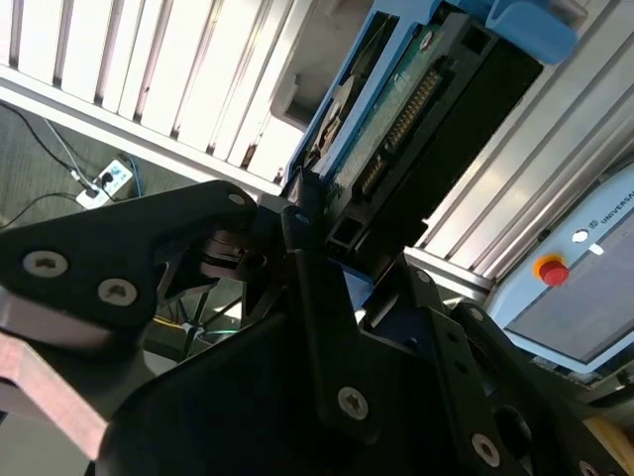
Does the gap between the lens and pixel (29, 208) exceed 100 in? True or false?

False

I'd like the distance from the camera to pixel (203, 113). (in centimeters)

40.8 cm

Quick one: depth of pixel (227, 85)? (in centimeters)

39.3 cm

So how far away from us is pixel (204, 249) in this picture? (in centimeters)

10.6 cm

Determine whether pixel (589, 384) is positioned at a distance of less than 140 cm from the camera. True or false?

False

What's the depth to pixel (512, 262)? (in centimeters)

51.2 cm

